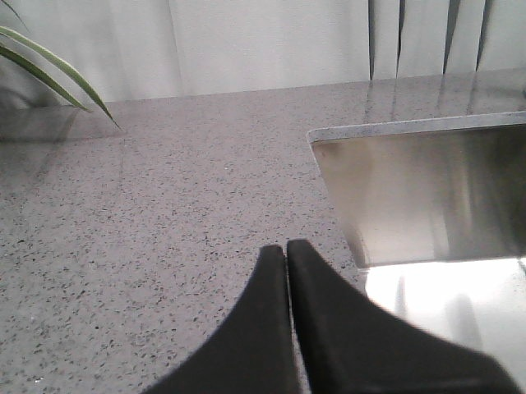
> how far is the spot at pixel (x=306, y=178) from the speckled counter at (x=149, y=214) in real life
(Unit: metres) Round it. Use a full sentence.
The straight-line distance between the speckled counter at (x=149, y=214) and the spot at pixel (x=306, y=178) is 0.14 m.
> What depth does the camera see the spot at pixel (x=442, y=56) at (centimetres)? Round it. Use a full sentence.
Looking through the camera, the spot at pixel (x=442, y=56) is about 59 cm away.
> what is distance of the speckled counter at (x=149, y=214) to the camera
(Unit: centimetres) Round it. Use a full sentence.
The speckled counter at (x=149, y=214) sits 33 cm from the camera.
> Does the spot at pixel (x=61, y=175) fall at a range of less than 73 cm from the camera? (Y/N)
Y
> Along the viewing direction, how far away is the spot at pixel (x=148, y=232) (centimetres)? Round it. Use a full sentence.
The distance between the lens and the spot at pixel (x=148, y=232) is 30 cm.
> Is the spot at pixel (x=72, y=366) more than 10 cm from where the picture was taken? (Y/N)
Y
